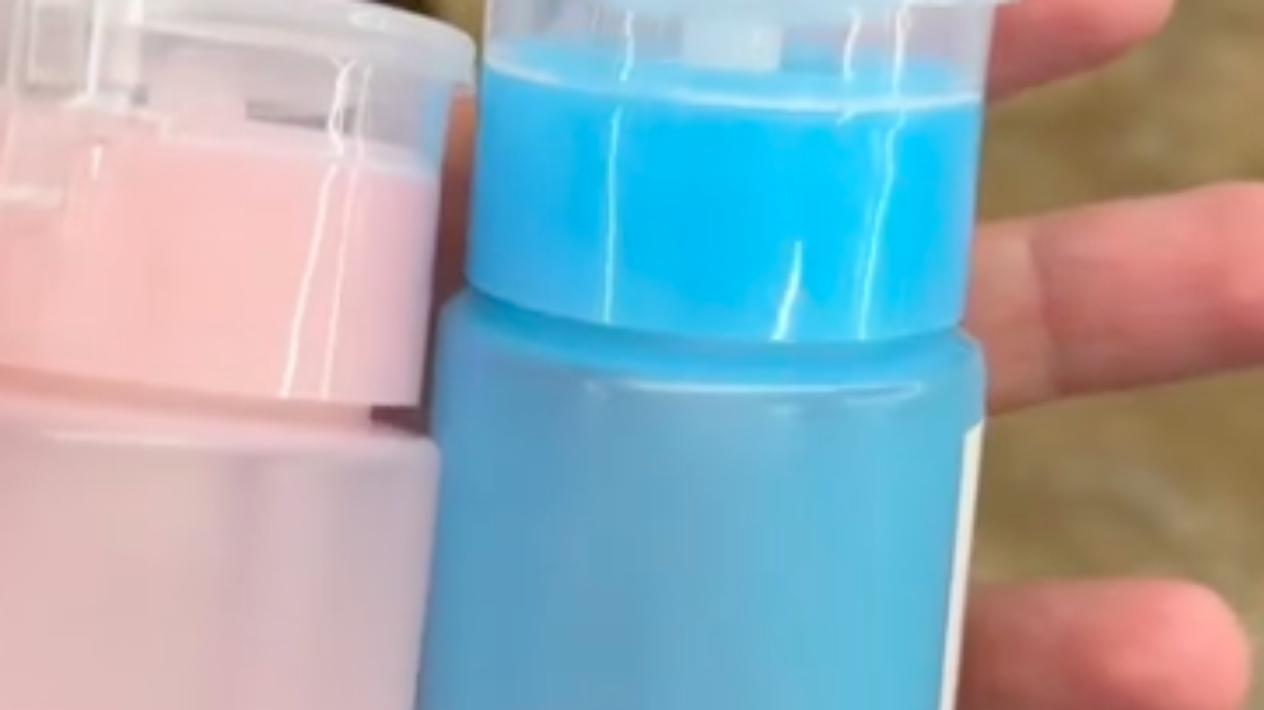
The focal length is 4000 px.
- the blue plastic bottle near <705, 470> to the pink plastic bottle near <138, 589> straight line (cm): 5
